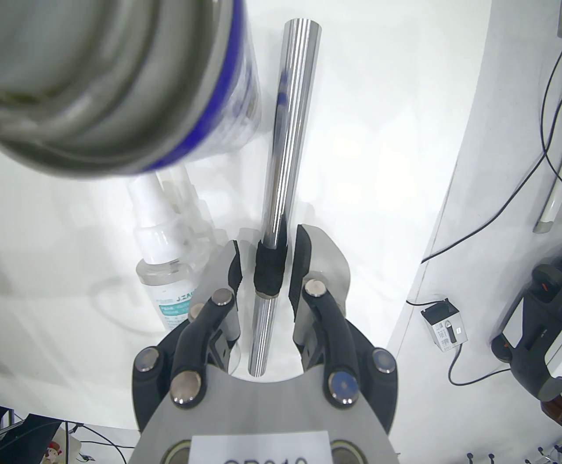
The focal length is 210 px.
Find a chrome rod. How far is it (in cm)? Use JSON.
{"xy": [287, 132], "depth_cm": 9.9}
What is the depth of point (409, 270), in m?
0.148
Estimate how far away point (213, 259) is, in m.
0.144
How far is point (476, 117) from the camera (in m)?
0.586
